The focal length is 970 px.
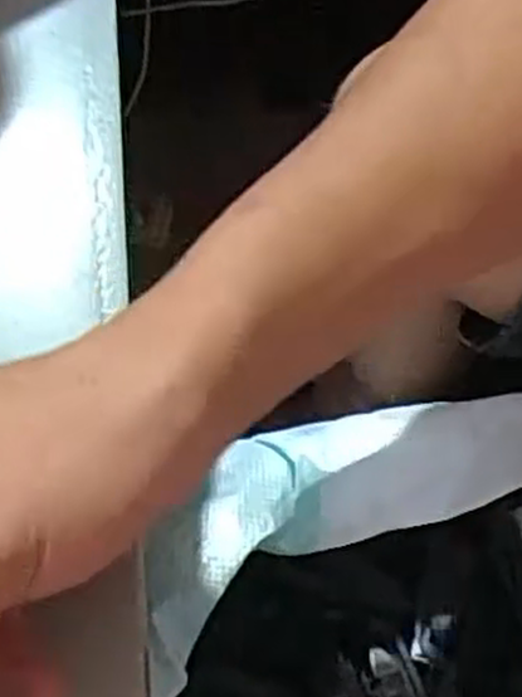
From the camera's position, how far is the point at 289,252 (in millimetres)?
271

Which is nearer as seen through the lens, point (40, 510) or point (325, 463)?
point (40, 510)

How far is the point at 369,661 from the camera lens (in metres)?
0.479

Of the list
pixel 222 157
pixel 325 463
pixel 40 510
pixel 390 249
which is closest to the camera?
pixel 40 510

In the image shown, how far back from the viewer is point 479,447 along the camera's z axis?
43.8 centimetres

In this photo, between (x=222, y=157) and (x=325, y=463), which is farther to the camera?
(x=222, y=157)

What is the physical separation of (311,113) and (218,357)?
2.157ft

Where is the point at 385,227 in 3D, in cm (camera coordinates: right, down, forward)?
(3.7, -3.6, 28.5)

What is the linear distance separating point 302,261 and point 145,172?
674mm

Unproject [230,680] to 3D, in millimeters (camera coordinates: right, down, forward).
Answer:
(-15, 160, 473)

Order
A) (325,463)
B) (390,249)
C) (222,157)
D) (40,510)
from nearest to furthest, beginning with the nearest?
(40,510)
(390,249)
(325,463)
(222,157)

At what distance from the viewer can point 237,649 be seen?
0.477 metres

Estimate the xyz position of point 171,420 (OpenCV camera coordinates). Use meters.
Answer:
(-0.023, 0.018, 0.245)

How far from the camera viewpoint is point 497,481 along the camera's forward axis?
0.452m

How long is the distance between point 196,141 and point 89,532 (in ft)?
2.294

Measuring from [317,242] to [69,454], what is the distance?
9.5 centimetres

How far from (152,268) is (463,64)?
0.706 m

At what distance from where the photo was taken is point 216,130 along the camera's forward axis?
0.878 metres

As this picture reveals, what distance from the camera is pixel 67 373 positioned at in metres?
0.243

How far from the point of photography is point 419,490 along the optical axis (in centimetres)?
44.7

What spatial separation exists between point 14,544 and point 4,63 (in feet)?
0.768

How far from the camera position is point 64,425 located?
23.0 centimetres
